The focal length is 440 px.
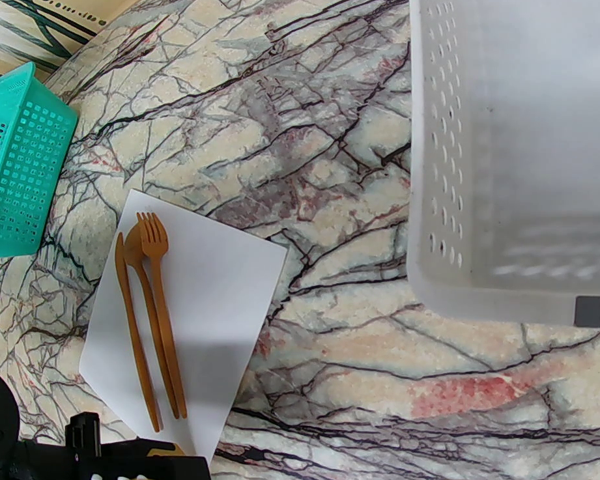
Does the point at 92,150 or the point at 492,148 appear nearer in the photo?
the point at 492,148

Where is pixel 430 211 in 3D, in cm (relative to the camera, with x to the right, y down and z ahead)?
(5.2, -1.1, 17.0)

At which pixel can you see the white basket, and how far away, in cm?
(440, 192), 18.2 cm

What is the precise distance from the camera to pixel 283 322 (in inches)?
11.14

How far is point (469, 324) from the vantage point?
0.724 ft

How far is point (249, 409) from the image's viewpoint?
283 mm

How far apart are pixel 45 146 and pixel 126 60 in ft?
0.474

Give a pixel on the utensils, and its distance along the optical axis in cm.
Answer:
(151, 316), 34.2 cm

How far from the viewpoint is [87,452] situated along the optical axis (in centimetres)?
21.5

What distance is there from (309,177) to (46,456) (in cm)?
25.0

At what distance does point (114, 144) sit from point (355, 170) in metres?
0.293

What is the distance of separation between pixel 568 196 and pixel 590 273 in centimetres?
4.3

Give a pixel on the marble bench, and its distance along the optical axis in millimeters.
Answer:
(421,375), 229 millimeters

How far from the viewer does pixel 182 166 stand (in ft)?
1.201

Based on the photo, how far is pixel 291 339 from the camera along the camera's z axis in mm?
277

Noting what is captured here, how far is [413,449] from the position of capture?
221 millimetres

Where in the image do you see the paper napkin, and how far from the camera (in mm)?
(206, 289), 322 mm

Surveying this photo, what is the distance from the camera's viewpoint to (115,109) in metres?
0.454

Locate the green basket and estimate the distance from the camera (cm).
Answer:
[10,165], 41.5 cm

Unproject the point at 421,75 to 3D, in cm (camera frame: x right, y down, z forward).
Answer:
(5.2, -7.1, 17.4)

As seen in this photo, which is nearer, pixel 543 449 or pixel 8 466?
pixel 8 466

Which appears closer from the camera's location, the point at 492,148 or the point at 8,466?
the point at 8,466
